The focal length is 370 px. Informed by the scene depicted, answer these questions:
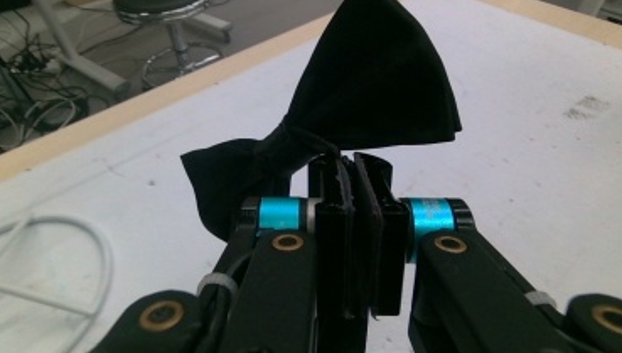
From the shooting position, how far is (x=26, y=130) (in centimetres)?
130.5

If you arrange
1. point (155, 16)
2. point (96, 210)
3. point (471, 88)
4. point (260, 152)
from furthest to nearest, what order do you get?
point (155, 16) > point (471, 88) > point (96, 210) > point (260, 152)

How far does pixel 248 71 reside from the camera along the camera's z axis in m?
0.430

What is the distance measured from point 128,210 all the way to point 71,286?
6.8 centimetres

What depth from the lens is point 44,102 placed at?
4.680 feet

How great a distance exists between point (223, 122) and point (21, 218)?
187 millimetres

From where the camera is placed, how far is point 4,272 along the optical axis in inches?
10.49

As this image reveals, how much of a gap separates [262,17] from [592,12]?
1584mm

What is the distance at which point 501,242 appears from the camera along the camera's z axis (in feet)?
0.884

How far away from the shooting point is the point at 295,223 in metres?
0.085

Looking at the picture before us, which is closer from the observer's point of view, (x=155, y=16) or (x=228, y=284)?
(x=228, y=284)

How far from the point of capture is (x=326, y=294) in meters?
0.083

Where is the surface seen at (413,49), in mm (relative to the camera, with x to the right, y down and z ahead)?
(26, -32, 92)

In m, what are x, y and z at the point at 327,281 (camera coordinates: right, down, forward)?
(0.004, 0.024, 0.083)

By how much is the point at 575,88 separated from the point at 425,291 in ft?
1.401

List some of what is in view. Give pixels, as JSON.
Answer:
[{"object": "black fabric bow tie", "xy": [358, 108]}]

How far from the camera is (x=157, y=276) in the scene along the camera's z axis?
0.261 m

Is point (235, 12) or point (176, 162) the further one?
point (235, 12)
